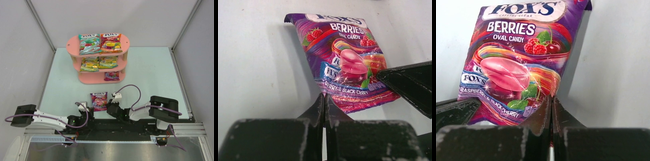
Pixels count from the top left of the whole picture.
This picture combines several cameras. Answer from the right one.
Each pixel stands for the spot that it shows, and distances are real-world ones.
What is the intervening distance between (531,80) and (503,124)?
0.061m

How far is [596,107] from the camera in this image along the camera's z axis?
0.145m

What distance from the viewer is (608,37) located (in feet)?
0.495

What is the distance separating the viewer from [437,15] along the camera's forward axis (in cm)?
31.9

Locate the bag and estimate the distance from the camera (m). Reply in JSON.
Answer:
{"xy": [519, 57], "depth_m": 0.154}

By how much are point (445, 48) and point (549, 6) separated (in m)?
0.219

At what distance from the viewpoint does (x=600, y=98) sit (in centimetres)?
14.4

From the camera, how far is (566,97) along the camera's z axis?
0.531 ft

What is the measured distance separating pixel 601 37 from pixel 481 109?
0.500 feet

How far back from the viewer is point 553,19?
14.8cm

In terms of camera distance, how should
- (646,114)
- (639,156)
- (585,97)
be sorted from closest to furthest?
1. (639,156)
2. (646,114)
3. (585,97)

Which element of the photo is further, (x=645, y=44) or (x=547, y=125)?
(x=645, y=44)

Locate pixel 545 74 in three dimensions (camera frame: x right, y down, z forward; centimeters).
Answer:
(0.3, -0.6, 14.5)

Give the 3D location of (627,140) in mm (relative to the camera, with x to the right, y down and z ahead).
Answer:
(18, 12, 31)

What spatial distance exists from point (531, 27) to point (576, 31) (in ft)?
0.139

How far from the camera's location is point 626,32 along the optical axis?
143mm

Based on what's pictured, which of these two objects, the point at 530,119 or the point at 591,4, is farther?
the point at 591,4

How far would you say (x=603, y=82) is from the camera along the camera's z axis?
14.6 cm
